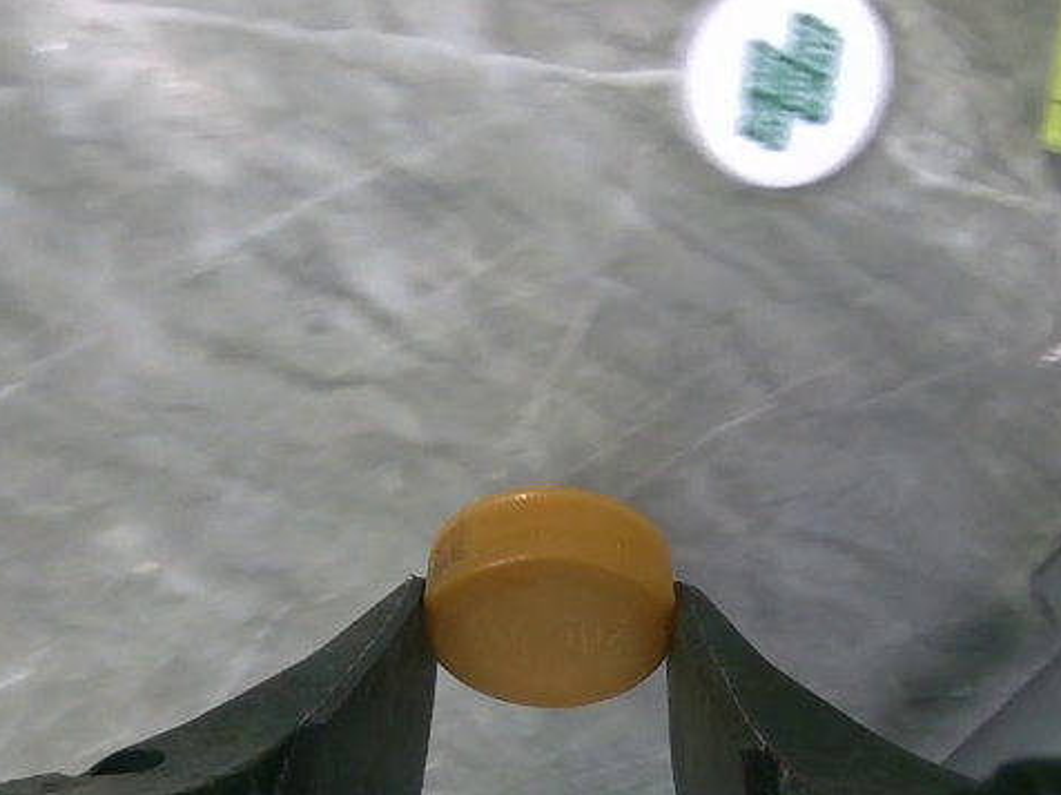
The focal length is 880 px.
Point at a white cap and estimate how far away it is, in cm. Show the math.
Location: (790, 47)
Edge pixels: (683, 77), (890, 77)
Apparent span = 890 − 683 = 207 px
True span ≈ 2.9 cm
Depth = focal length × true span ÷ apparent span = 880 × 2.9 ÷ 207 = 12.3 cm
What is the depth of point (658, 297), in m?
0.152
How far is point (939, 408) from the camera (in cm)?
16.1
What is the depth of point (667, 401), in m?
0.161
